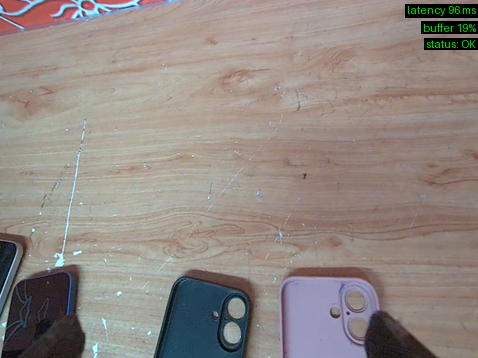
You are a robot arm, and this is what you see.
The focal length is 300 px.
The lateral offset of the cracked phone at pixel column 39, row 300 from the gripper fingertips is 0.182 metres to the left.
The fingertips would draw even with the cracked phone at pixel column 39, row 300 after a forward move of 0.143 metres.
